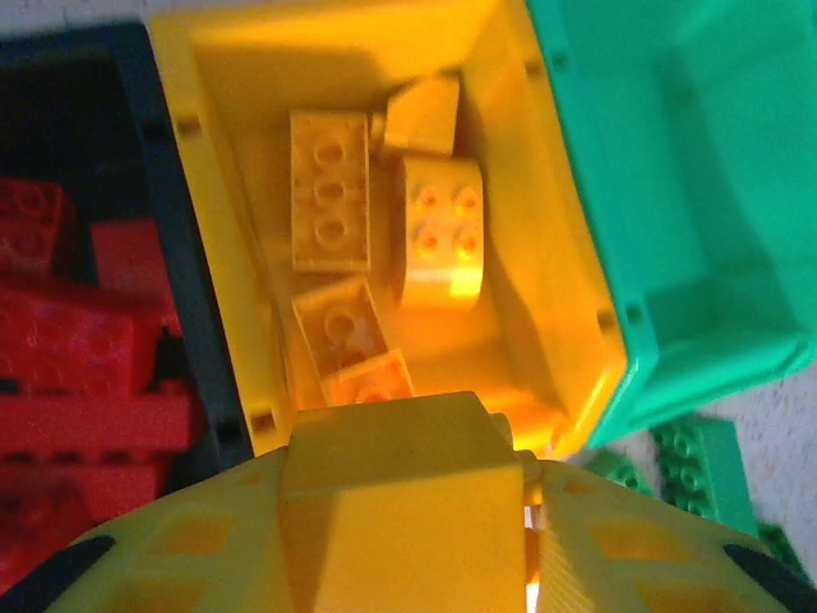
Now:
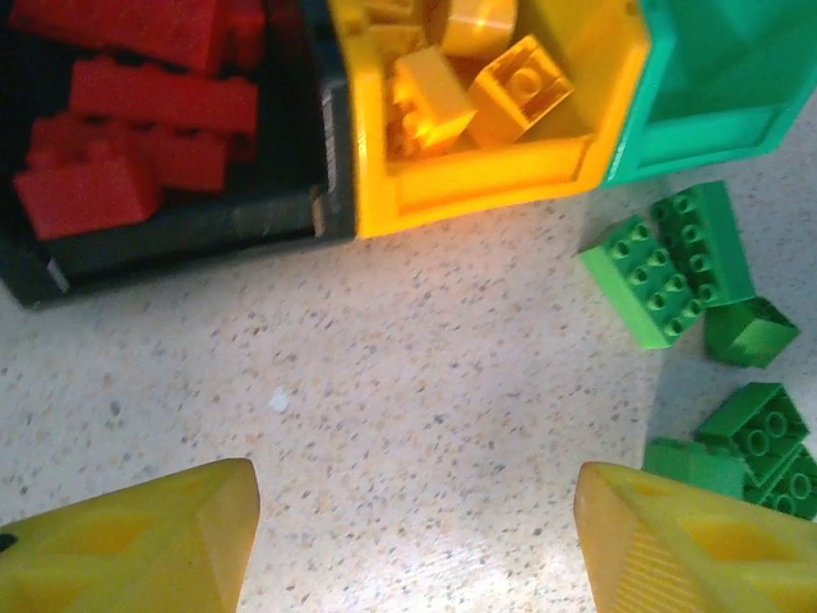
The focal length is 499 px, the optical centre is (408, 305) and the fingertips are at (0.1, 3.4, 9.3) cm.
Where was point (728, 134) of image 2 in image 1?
[738, 372]
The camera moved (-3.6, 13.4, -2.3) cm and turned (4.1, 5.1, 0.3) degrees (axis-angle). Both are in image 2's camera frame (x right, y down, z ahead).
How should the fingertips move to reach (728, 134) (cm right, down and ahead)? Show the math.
In image 1: (738, 372)
Lens distortion: small
With the camera's turn undone = (738, 372) rotated by (-4.1, -5.1, -0.3) degrees = (681, 403)
Shift in y = 403 - 134 = 269 px
Pixels from centre = 403 - 305 = 98 px
Depth = (focal length × move down - pixels from centre × move ahead) / shift = (499 × 13.4 - 98 × (-2.3)) / 269 = (6686.6 - (-225.4)) / 269 = 6912 / 269 = 25.7 cm
Right of the camera ≈ 16.7 cm
Down from the camera ≈ -8.9 cm
From the fingertips = (right, down, depth) - fingertips = (16.7, -8.9, 25.7) - (0.1, 3.4, 9.3) = (16.6, -12.3, 16.4) cm
Would the fingertips close on that exact spot? no
